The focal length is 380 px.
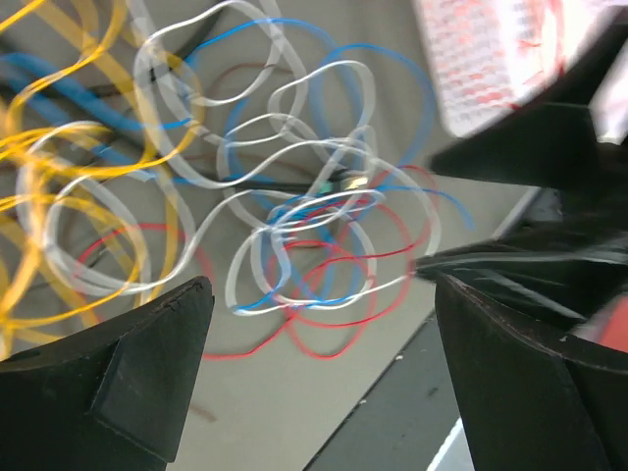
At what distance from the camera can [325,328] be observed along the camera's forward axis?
31.0 centimetres

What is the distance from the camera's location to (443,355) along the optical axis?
0.389 metres

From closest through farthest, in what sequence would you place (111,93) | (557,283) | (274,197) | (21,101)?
(557,283), (21,101), (111,93), (274,197)

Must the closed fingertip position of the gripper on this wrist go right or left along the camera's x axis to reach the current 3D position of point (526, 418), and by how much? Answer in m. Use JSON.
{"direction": "right", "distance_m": 0.044}

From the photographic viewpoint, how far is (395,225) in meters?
0.353

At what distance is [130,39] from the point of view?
8.85 inches

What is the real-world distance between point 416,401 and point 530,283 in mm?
235

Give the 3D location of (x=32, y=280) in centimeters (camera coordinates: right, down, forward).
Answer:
(-14.9, 2.3, 19.7)

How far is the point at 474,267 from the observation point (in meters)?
0.181

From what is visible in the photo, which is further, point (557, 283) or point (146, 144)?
point (146, 144)

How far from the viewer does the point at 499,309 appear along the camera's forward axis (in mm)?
105

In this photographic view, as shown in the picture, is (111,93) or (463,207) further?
(463,207)

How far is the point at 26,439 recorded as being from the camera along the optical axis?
61 mm

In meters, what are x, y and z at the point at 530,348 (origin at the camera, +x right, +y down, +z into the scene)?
(0.044, 0.024, 0.080)

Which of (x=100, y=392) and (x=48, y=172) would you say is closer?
(x=100, y=392)

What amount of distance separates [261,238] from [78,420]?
208 millimetres

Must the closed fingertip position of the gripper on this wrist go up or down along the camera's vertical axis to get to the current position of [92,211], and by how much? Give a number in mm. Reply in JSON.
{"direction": "up", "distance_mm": 33}

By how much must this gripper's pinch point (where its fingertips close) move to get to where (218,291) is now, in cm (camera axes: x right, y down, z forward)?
(-6.9, 1.9, 10.9)

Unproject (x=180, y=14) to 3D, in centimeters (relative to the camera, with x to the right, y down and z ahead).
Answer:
(-8.8, -14.1, 24.1)

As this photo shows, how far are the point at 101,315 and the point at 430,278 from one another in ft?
0.607

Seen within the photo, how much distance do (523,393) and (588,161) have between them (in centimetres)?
17.0

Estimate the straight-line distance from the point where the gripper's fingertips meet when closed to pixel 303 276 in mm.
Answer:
149

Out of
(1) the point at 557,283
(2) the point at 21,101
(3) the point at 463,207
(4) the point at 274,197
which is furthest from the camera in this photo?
(3) the point at 463,207

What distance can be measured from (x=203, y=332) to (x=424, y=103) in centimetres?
31.9

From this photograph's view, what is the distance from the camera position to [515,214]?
18.34 inches

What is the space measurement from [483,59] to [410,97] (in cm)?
7.3

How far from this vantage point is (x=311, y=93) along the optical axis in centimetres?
29.9
